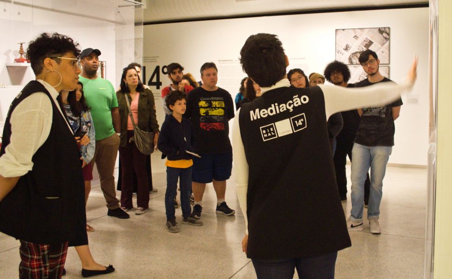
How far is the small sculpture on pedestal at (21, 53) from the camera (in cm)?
554.3
